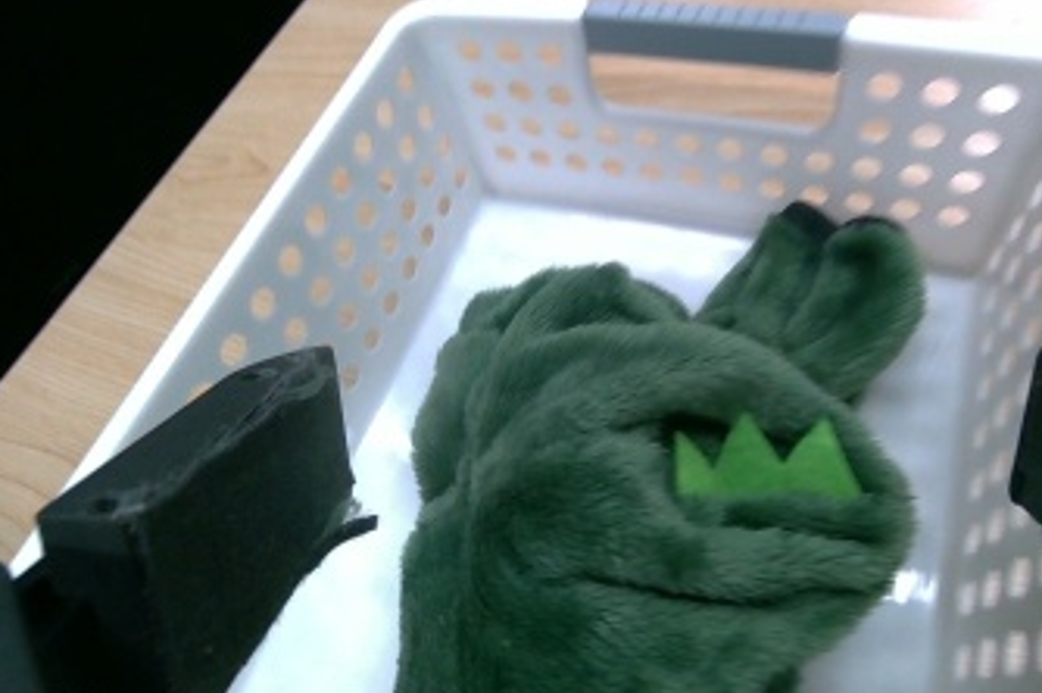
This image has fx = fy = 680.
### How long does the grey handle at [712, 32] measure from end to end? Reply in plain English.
The true length of the grey handle at [712, 32], not its pixel size, is 76 millimetres.

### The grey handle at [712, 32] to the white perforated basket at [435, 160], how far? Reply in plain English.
Taking depth into account, the grey handle at [712, 32] and the white perforated basket at [435, 160] are 108 millimetres apart.

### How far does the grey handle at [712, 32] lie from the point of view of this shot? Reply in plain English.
Looking through the camera, the grey handle at [712, 32] is about 196 millimetres away.

